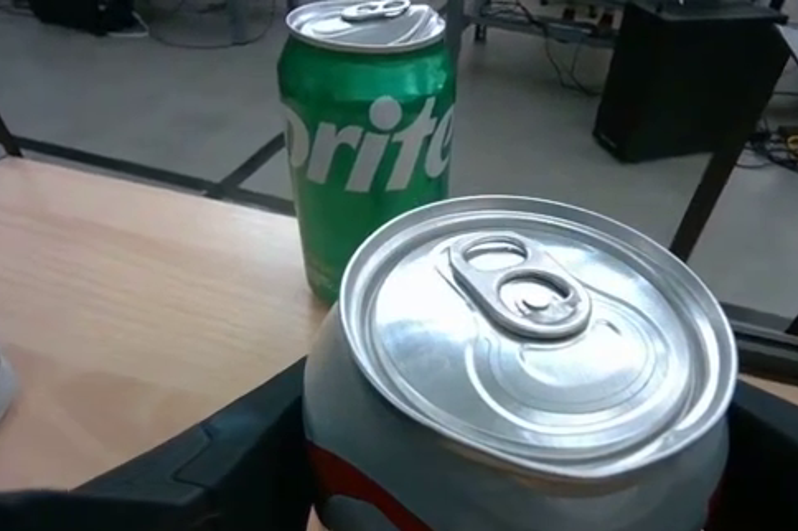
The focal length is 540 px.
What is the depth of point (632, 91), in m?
2.02
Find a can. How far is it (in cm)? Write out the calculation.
Pixel: (523, 363)
Edge pixels: (305, 394), (729, 394)
Span in pixels = 729 - 305 = 424 px
True span ≈ 6.0 cm
Depth = focal length × true span / span in pixels = 540 × 6.0 / 424 = 7.6 cm
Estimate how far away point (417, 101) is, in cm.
18.3
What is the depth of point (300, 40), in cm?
17.6
